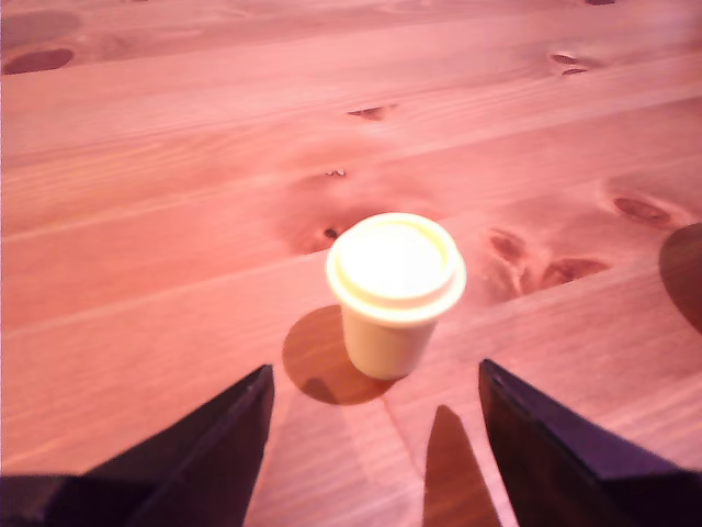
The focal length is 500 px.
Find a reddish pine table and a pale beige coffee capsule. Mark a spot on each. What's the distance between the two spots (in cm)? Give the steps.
Reddish pine table: at (166, 220), depth: about 19.4 cm
Pale beige coffee capsule: at (394, 291), depth: about 11.5 cm
Difference in the image plane: about 8.5 cm
Depth difference = 19.4 - 11.5 = 7.9 cm
Total distance = sqrt(difference in the image plane^2 + depth difference^2) = sqrt(8.5^2 + 7.9^2) = 11.6 cm
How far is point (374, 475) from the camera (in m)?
0.13
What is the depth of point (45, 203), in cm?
19.8
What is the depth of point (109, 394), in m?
0.14
